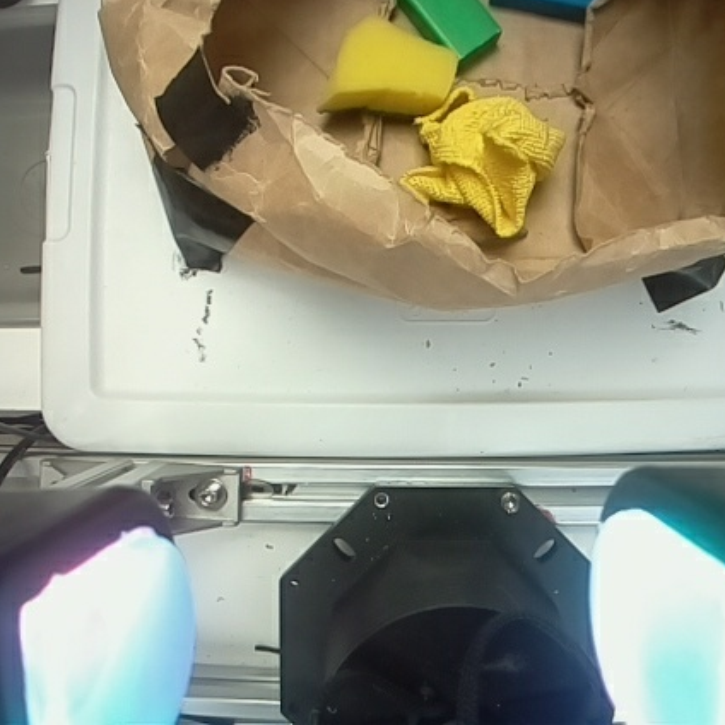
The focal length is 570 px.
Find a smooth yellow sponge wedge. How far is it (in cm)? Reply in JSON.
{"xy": [387, 70], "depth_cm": 25.8}
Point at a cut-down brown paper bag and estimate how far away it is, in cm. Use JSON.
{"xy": [363, 229], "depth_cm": 16.6}
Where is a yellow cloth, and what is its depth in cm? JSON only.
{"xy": [488, 163], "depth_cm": 23.9}
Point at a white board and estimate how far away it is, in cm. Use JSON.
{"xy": [447, 349], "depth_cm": 28.4}
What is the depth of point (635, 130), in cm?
28.6
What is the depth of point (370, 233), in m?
0.166
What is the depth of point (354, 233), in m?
0.168
